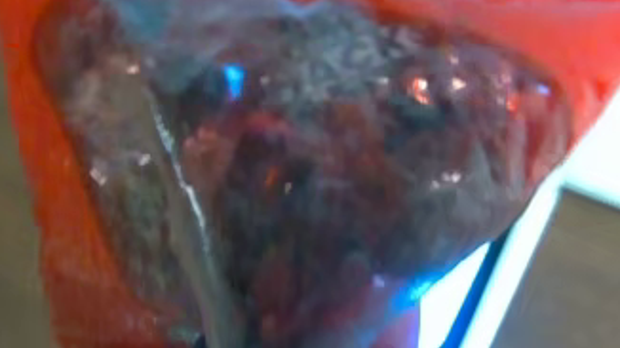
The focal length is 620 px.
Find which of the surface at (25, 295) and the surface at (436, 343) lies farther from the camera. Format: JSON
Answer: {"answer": "surface at (25, 295)"}
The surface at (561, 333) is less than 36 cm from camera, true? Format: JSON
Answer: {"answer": true}
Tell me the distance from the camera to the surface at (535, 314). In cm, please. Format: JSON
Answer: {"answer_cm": 28.0}
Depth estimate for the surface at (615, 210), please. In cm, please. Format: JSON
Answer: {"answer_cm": 29.9}
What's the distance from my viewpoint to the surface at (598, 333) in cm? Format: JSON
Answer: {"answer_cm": 27.7}
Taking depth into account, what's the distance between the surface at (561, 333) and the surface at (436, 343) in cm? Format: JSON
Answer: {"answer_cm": 9.7}
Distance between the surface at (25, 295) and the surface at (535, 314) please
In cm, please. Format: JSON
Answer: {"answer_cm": 23.1}
